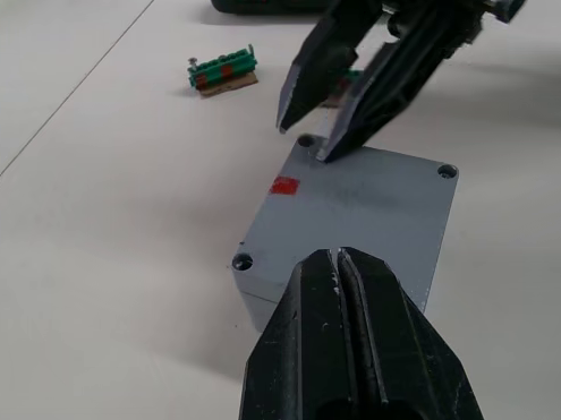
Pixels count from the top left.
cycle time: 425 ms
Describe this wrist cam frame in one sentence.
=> Dark gripper jaws are over a grey box with a red mark on a white surface, with a small green part lying further back.
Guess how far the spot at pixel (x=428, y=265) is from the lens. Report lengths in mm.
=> 151mm
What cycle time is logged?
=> The logged cycle time is 425 ms.
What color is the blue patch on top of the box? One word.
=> Red
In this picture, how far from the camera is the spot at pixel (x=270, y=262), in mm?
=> 165mm
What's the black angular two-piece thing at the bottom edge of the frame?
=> Gripper jaws
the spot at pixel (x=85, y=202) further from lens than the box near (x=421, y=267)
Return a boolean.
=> True
